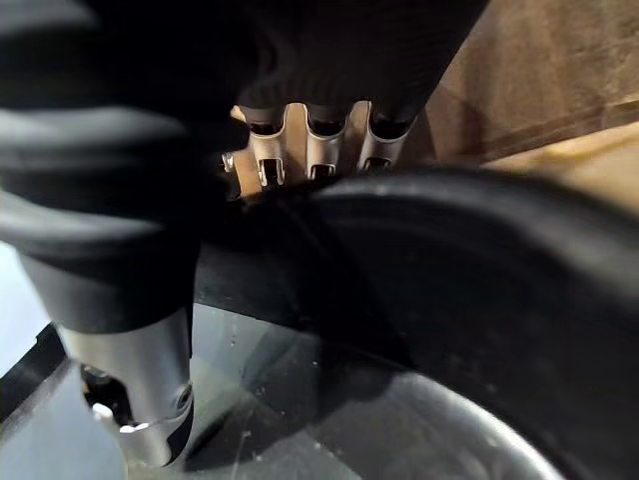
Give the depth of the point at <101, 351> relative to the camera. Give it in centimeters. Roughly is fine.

6 cm.

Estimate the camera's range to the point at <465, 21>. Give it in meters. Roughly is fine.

0.06 m.

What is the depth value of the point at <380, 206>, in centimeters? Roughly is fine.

7 cm.

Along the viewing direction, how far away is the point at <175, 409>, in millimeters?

81 mm.

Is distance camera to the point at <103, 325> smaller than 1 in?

No.

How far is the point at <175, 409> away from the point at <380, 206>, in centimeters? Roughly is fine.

7 cm.

